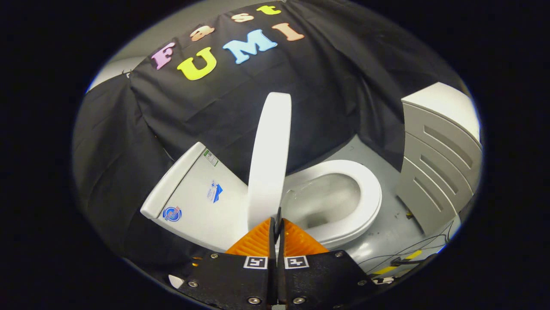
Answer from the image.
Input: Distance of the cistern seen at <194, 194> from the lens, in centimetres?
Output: roughly 33.1 cm
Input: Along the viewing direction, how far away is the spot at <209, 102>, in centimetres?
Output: roughly 88.4 cm
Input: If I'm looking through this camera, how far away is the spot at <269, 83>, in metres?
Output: roughly 0.905 m
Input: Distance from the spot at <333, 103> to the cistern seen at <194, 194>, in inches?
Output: roughly 46.7 in
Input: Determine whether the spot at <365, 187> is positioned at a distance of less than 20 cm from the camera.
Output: no
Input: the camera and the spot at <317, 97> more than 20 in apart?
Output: yes
